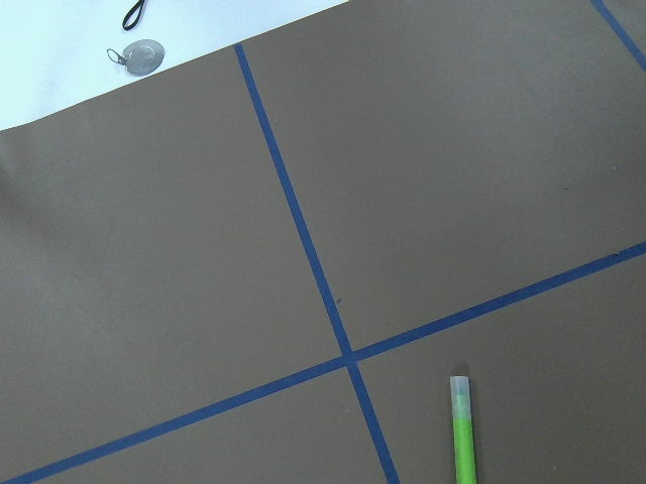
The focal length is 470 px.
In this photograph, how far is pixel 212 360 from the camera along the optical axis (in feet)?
1.490

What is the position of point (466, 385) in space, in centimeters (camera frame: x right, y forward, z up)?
(12.5, 40.9, -12.4)

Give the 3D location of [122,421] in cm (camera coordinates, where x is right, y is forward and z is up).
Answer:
(-19.1, 44.6, -17.0)

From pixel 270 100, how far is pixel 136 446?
0.388m

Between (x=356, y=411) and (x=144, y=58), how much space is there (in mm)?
605

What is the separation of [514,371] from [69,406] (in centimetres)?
42.3

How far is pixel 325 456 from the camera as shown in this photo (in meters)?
0.414

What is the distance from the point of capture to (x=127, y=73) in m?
0.711

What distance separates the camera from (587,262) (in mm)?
439

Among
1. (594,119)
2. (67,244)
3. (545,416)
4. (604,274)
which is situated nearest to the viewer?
(545,416)

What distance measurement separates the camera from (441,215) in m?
0.472

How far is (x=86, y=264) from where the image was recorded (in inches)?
19.86

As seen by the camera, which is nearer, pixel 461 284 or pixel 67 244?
pixel 461 284

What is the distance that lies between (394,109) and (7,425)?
1.682 ft

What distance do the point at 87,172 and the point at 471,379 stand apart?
47.1cm

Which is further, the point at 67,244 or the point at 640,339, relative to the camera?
the point at 67,244

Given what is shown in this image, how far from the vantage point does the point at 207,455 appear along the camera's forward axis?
427 mm

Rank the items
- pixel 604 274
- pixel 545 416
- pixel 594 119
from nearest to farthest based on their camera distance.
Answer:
pixel 545 416, pixel 604 274, pixel 594 119

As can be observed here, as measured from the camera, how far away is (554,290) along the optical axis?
1.425ft

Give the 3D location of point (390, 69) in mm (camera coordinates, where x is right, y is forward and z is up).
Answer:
(77, 535, 200)

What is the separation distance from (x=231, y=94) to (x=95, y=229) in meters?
0.218

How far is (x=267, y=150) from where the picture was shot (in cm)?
52.1

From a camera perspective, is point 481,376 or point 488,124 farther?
point 488,124
